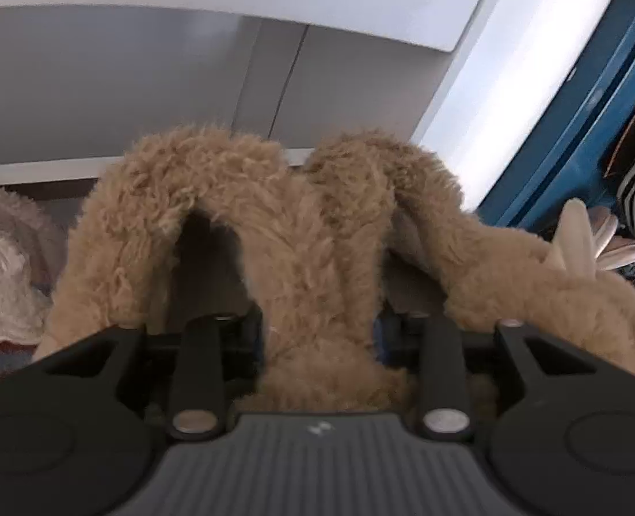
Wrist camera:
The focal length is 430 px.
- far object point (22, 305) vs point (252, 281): point (22, 305)
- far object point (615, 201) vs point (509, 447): point (615, 201)
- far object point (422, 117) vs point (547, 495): point (422, 117)
